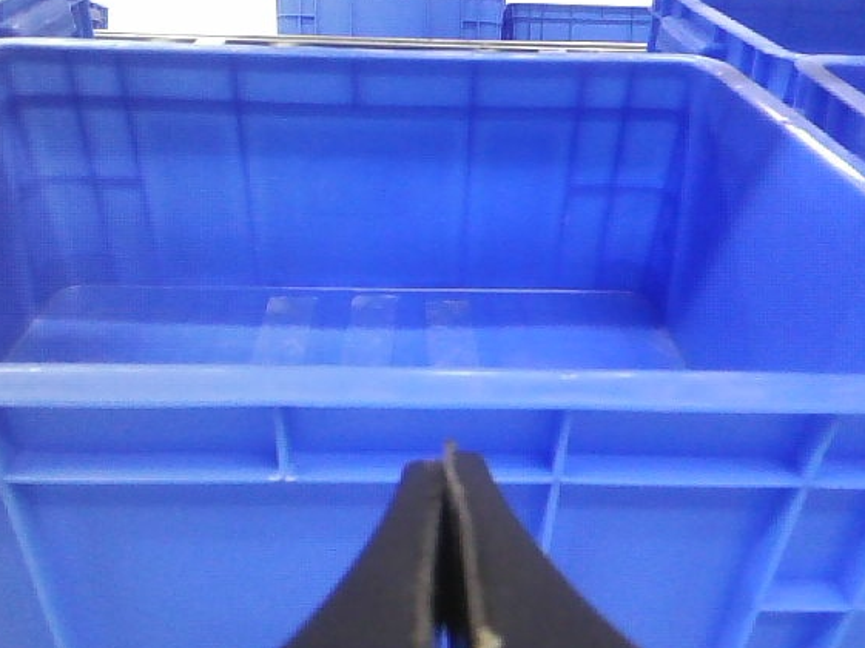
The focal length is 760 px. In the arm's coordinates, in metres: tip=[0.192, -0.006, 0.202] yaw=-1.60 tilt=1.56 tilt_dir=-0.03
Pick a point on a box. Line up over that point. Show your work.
Box: pixel (252, 388)
Going straight down, the gripper lands at: (447, 597)
Gap right in the image ≈ -0.045 m
Gap up in the image ≈ 0.060 m
Image right, in the arm's axes = (cos(yaw), sin(yaw)) = (cos(-1.60), sin(-1.60)) = (-0.029, -1.000)
Image up, in the arm's axes = (-sin(yaw), cos(yaw)) = (1.000, -0.029)
Move = gap right · image right + gap up · image up = -0.045 · (-0.029, -1.000) + 0.060 · (1.000, -0.029) = (0.061, 0.043) m
New position = tip + move = (0.192, -0.006) + (0.061, 0.043) = (0.253, 0.037) m
Distance to move = √(0.061² + 0.043²) = 0.075 m
Lined up already (within 0.02 m)? 0.075 ≥ 0.02, so no
